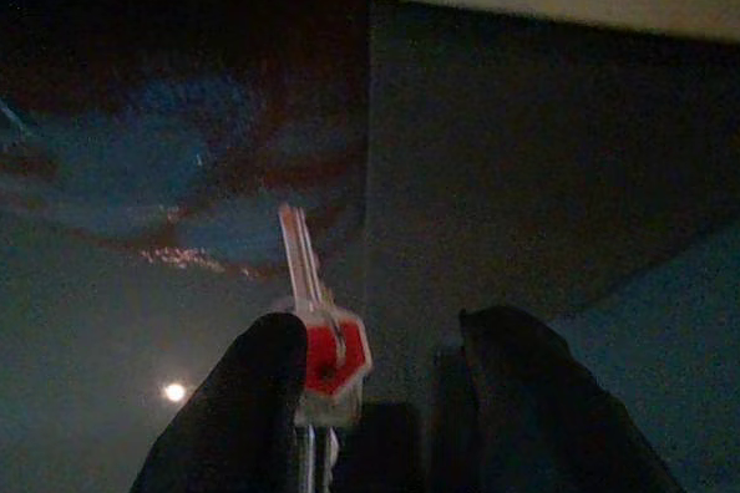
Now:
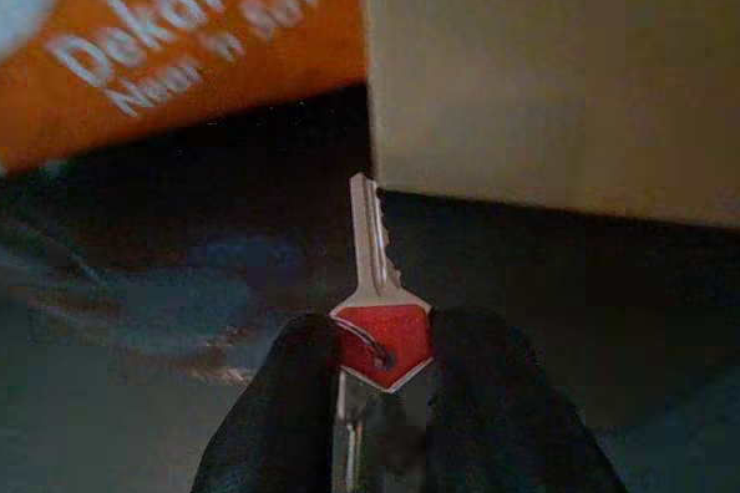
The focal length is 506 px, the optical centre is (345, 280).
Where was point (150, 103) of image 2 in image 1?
out of view
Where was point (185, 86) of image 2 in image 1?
out of view
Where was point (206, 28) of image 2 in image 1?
out of view
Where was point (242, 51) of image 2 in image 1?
out of view
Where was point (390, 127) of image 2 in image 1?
out of view
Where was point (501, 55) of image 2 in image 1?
out of view
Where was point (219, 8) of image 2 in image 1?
out of view
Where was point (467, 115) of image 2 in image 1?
out of view
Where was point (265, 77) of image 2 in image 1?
out of view
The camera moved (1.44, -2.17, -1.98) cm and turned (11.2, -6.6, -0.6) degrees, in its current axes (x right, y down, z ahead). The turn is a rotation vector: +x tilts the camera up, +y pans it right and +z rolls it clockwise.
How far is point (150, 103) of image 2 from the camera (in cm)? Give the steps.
In image 1: out of view, so can't triangulate
Depth by eye ≈ 17.9 cm
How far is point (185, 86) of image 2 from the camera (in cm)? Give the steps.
In image 1: out of view, so can't triangulate
Depth by eye ≈ 17.5 cm
